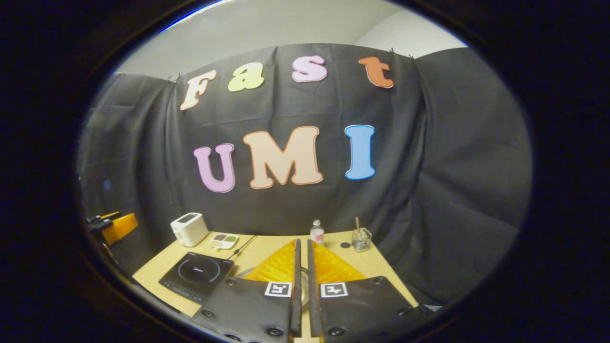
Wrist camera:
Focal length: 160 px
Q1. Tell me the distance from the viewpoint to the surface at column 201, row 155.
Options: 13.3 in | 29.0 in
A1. 29.0 in

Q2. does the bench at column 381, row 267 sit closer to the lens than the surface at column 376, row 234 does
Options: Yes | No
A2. Yes

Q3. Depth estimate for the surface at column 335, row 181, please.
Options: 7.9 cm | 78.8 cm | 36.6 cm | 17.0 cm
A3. 78.8 cm

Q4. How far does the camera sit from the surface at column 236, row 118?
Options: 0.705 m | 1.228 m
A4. 0.705 m

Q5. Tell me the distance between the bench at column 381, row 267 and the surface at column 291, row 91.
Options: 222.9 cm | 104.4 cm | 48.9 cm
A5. 104.4 cm

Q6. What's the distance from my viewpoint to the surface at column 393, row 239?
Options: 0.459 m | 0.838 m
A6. 0.838 m

